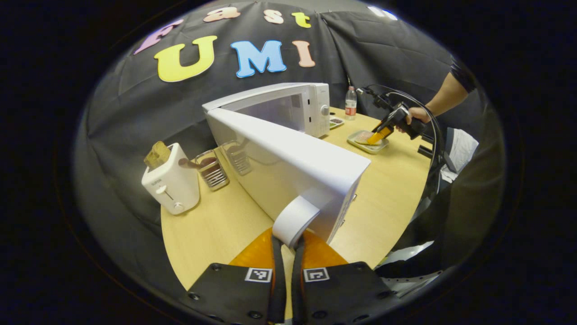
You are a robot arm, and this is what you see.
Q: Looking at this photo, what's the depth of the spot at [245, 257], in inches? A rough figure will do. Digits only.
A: 3
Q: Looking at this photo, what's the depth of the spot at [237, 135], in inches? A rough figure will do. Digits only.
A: 6
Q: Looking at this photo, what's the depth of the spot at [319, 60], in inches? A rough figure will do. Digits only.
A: 33
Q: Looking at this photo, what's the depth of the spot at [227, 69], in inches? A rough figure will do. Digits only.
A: 22
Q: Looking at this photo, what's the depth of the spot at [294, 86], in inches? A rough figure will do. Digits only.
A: 16
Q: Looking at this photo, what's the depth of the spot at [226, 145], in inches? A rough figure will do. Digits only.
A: 10
